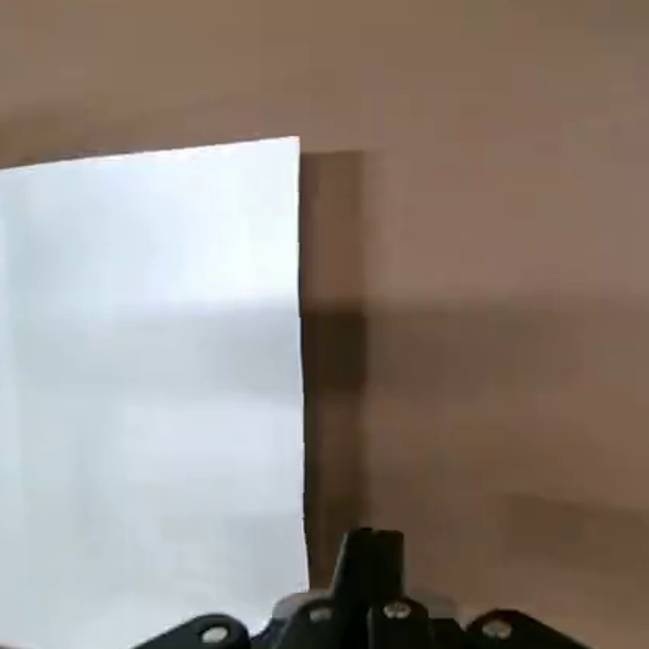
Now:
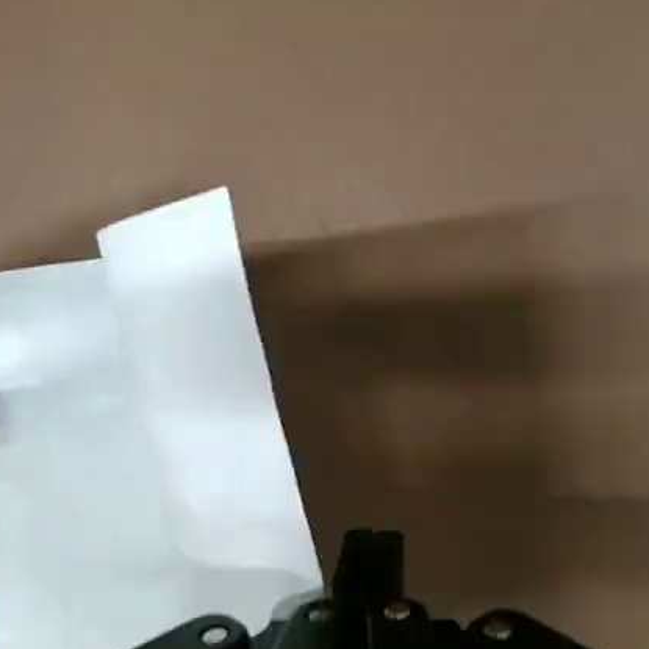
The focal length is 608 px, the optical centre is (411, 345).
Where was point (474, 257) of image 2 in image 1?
[314, 197]
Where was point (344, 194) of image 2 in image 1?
[204, 130]
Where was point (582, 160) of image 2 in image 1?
[408, 117]
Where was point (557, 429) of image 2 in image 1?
[374, 355]
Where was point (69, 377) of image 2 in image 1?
out of view
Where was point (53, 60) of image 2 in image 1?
out of view
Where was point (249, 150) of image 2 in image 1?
[118, 81]
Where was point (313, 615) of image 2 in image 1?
on the gripper
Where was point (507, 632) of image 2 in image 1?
on the gripper
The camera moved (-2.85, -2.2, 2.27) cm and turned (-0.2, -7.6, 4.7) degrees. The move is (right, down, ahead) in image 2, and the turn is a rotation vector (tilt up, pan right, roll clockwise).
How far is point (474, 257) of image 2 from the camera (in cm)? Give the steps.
In image 1: (314, 197)
Lens distortion: small
With the camera's turn undone = (314, 197) rotated by (0.2, 7.6, -4.7) degrees = (384, 202)
Shift in x = 384 - 474 = -90 px
Pixels from centre = 384 - 411 = -27 px
Depth = (focal length · move right - pixels from centre · move ahead) / shift = (608 · (-2.85) - (-27) · 2.27) / (-90) = (-1732.8 - (-61.29)) / (-90) = -1671.51 / (-90) = 18.6 cm
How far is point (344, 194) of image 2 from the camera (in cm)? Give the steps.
In image 1: (204, 130)
Lens distortion: small
With the camera's turn undone = (204, 130) rotated by (0.2, 7.6, -4.7) degrees = (274, 149)
Shift in x = 274 - 344 = -70 px
Pixels from centre = 274 - 411 = -137 px
Depth = (focal length · move right - pixels from centre · move ahead) / shift = (608 · (-2.85) - (-137) · 2.27) / (-70) = (-1732.8 - (-310.99)) / (-70) = -1421.81 / (-70) = 20.3 cm
